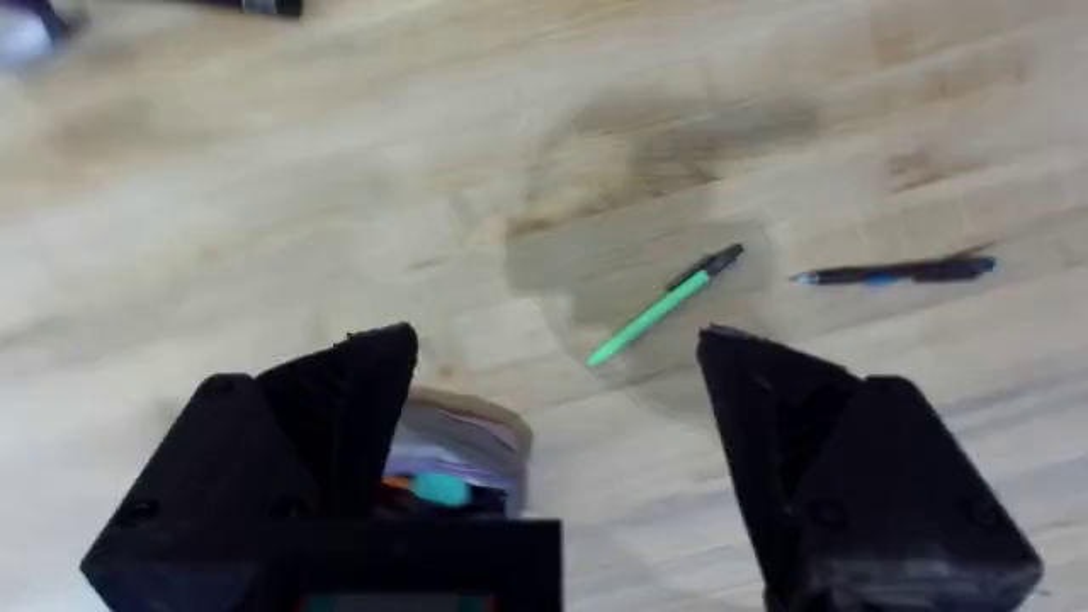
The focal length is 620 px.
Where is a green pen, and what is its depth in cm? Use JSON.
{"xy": [697, 277], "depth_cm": 46.7}
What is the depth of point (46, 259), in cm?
50.2
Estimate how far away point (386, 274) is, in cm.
48.9
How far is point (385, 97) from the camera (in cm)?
47.2
